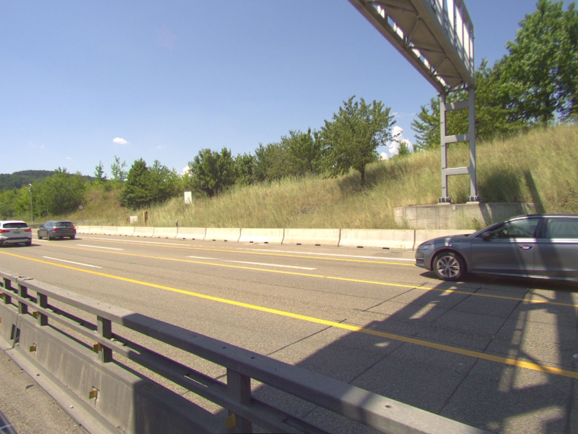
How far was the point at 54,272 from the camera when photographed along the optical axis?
10471mm

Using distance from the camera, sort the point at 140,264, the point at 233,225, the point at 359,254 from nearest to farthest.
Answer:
the point at 140,264 < the point at 359,254 < the point at 233,225

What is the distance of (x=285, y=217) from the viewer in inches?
976

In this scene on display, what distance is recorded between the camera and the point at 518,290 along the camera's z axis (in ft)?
24.6

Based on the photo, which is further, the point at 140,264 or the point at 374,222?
the point at 374,222

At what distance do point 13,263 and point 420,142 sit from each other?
27.0 m

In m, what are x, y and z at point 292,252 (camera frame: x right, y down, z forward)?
(0.16, 1.55, 16.28)

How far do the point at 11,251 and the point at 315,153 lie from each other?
71.9 feet

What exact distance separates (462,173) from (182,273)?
13.6m

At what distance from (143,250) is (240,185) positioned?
33644 millimetres

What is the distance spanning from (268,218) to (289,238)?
6595 millimetres

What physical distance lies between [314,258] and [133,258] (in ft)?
23.7

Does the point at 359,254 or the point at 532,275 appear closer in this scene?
the point at 532,275

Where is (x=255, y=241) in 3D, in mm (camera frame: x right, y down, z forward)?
(-1970, 1348, 20823)

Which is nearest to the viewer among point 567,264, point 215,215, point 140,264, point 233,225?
point 567,264

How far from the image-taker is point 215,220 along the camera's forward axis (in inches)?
1135

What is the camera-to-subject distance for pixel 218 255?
1564 cm

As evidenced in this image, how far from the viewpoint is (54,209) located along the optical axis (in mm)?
66876

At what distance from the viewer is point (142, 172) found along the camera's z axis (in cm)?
6279

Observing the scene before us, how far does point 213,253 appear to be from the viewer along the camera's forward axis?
16455mm

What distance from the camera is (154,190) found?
6009cm

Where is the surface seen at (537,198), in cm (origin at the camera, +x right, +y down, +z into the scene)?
(1055, -75, 1621)

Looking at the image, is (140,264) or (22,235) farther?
(22,235)
